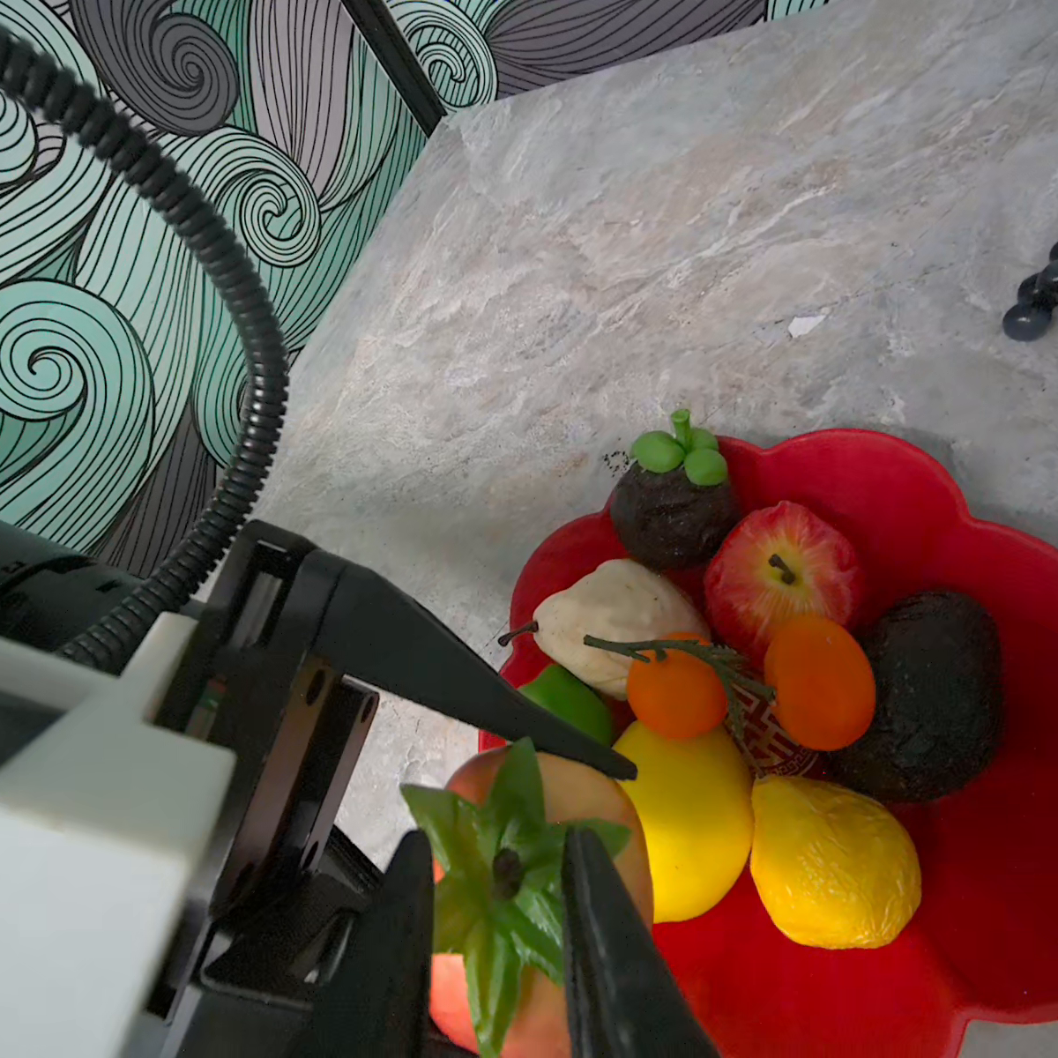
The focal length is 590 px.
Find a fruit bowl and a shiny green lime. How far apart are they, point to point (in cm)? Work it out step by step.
Fruit bowl: at (1025, 938), depth ≈ 19.0 cm
Shiny green lime: at (555, 689), depth ≈ 27.6 cm
Offset in the image plane ≈ 15.2 cm
Depth offset = 27.6 - 19.0 = 8.6 cm
Straight-line distance = sqrt(offset in the image plane^2 + depth offset^2) = sqrt(15.2^2 + 8.6^2) = 17.5 cm
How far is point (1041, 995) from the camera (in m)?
0.176
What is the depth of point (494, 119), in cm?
71.9
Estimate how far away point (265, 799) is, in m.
0.125
